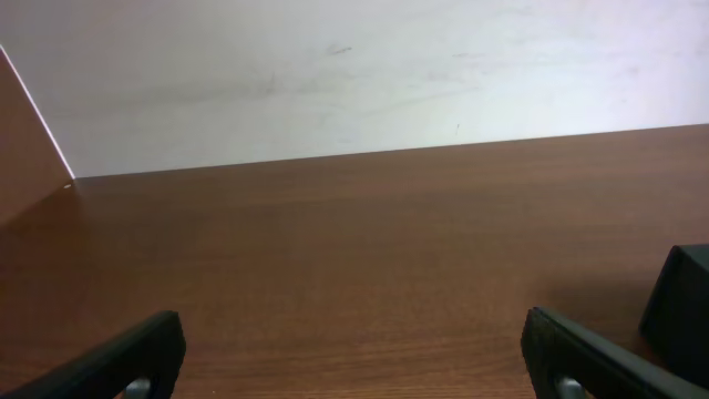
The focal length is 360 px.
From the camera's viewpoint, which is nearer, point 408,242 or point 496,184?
point 408,242

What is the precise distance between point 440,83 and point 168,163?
0.491 metres

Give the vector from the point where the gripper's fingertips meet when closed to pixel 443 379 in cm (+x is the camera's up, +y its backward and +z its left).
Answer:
(-9.6, -16.3, -6.5)

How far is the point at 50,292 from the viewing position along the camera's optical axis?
385mm

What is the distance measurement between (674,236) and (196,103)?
66.0 cm

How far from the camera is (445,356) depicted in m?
0.275

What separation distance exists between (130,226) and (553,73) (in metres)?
0.662

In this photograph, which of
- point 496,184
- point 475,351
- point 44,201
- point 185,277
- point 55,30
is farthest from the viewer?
point 44,201

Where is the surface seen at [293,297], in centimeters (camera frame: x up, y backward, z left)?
(-9.3, -34.5, 6.0)

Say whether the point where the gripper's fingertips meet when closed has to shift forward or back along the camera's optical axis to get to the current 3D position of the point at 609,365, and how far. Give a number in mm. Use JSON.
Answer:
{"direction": "back", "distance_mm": 31}

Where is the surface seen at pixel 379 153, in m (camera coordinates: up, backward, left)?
(0.081, -0.620, -0.041)

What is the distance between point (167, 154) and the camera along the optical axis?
0.637 metres

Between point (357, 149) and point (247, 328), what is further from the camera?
point (357, 149)

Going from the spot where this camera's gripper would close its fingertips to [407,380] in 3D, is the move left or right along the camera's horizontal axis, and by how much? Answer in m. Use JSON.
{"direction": "right", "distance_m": 0.038}

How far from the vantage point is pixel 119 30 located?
0.535 metres

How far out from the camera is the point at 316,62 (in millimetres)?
554

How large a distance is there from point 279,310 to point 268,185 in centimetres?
26.5

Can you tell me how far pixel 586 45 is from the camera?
0.534m

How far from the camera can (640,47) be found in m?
0.533

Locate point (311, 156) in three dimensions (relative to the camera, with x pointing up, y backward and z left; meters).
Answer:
(0.077, -0.634, 0.077)

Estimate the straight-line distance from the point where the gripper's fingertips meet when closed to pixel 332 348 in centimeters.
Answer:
21.4

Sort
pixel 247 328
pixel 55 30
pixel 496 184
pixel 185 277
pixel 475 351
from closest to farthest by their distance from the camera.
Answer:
pixel 475 351 < pixel 247 328 < pixel 185 277 < pixel 496 184 < pixel 55 30

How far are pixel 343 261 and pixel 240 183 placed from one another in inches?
10.66

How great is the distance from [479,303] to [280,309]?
17.9 centimetres

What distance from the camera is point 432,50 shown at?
21.32 inches

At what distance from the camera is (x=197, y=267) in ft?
1.305

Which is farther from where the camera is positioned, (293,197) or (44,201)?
(44,201)
